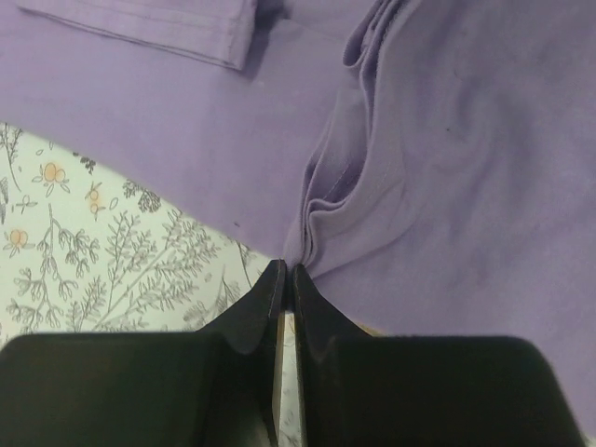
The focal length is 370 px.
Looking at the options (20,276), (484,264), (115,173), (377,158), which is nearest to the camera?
(377,158)

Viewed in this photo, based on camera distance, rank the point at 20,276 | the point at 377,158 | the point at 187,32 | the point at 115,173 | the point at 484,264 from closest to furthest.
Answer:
the point at 377,158
the point at 484,264
the point at 187,32
the point at 115,173
the point at 20,276

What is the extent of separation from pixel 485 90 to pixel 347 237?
101 mm

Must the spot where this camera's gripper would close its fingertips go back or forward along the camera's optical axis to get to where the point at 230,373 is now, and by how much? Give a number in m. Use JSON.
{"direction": "back", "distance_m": 0.110}

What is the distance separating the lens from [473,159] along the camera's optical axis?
18.1 cm

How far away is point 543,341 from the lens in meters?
0.170

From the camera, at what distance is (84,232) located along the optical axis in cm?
24.7

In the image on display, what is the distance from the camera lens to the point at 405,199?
18.1 cm

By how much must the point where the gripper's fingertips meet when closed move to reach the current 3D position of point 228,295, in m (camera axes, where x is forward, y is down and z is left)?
(0.065, 0.022, 0.035)

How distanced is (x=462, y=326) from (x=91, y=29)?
282 mm

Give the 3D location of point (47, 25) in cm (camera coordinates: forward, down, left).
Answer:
(24.6, -13.7, 16.5)

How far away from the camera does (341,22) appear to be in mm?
194

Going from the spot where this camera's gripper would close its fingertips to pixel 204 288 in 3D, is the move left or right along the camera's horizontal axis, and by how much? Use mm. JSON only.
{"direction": "left", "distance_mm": 51}

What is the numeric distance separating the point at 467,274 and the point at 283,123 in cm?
12.5

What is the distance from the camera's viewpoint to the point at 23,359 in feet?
0.106

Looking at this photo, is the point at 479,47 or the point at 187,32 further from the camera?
the point at 187,32

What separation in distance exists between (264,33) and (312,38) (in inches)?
1.08

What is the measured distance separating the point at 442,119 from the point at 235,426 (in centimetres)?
17.9

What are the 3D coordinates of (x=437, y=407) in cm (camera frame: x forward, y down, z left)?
(3.0, 1.5, -1.2)

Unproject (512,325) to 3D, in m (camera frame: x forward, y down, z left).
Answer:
(0.175, 0.048, -0.108)

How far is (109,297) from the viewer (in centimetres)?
24.1

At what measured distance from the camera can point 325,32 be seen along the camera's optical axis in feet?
0.654

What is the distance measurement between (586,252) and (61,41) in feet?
1.083

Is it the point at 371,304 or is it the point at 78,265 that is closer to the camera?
the point at 371,304

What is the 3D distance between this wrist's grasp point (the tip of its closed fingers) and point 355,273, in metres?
0.050

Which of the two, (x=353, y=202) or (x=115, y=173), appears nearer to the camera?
(x=353, y=202)

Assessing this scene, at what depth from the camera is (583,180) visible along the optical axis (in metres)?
0.168
